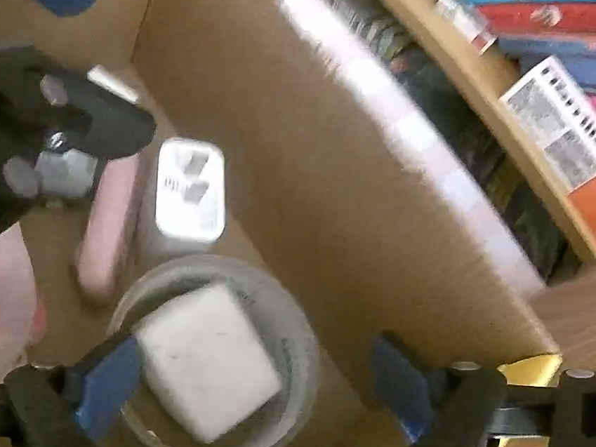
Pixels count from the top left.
1. What's the range from the camera to the box located at <229, 45>? (Unit: inches) Number only.
8.4
2. Would the white foam block located at <209, 370> go between two walls 2.6 inches apart?
Yes.
